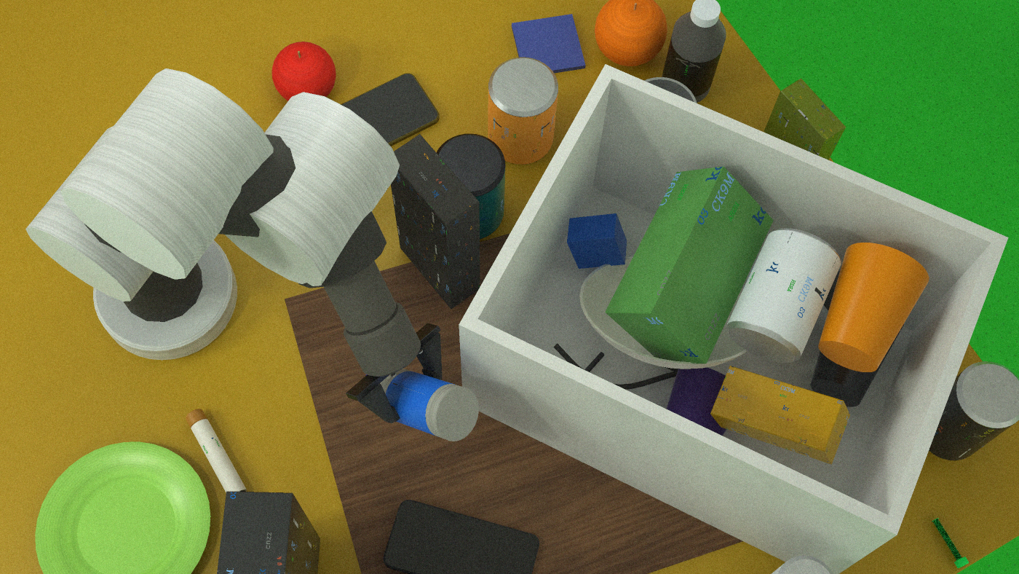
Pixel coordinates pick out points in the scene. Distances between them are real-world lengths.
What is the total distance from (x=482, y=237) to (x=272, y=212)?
0.41 meters

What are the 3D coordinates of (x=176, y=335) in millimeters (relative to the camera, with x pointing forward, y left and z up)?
(1231, 340, -49)

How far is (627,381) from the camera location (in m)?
1.25

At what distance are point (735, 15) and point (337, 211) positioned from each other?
5.614 ft

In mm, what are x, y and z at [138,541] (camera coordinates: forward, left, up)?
(1178, 362, -248)

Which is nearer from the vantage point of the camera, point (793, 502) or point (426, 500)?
point (793, 502)

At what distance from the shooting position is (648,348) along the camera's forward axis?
3.815ft

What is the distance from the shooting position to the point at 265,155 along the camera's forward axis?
3.054 feet

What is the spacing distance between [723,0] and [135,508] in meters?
1.74

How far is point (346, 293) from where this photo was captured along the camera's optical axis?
1.03 meters

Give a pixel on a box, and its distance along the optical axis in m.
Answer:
[804, 121], 1.293 m

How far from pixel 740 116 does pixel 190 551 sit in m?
0.76

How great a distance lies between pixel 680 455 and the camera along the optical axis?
105.9 centimetres

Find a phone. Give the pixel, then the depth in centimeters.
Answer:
(456, 543), 117.7 centimeters

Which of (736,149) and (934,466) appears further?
(934,466)

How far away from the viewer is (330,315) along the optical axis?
1.28m

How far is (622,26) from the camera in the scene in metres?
1.35

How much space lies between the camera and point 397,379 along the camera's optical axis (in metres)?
1.10

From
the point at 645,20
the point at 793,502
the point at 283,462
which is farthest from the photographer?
the point at 645,20
